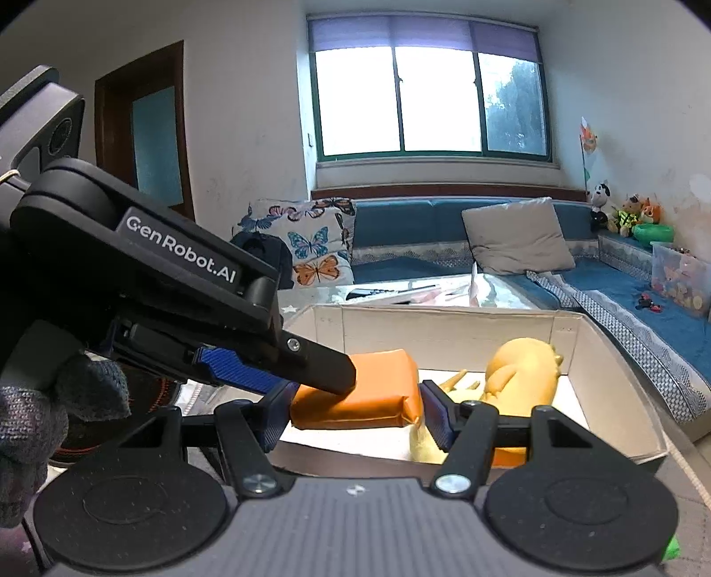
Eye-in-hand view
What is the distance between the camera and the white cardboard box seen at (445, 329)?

0.312 m

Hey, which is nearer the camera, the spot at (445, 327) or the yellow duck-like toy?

The yellow duck-like toy

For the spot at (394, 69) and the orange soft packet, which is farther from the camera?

The spot at (394, 69)

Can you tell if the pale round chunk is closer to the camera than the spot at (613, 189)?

No pale round chunk in this image

